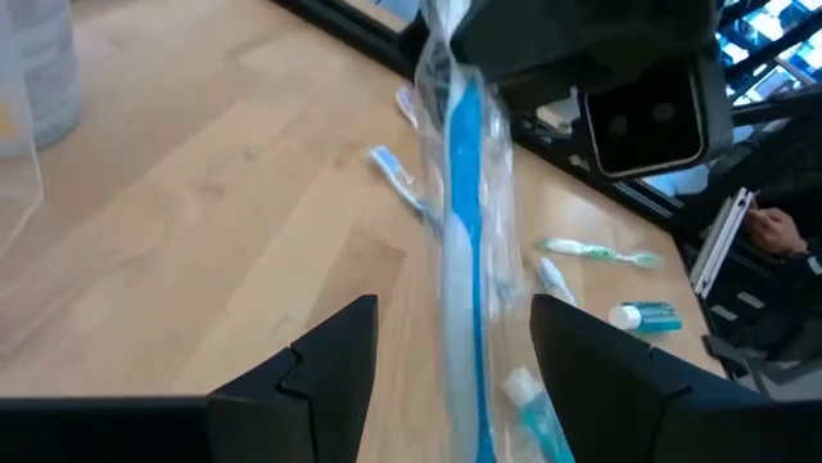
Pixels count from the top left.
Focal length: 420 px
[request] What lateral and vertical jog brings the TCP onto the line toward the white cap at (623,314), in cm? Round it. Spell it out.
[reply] Right: nineteen centimetres; down: fifteen centimetres.
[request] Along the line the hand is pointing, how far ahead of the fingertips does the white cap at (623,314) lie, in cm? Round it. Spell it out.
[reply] Twenty-five centimetres.
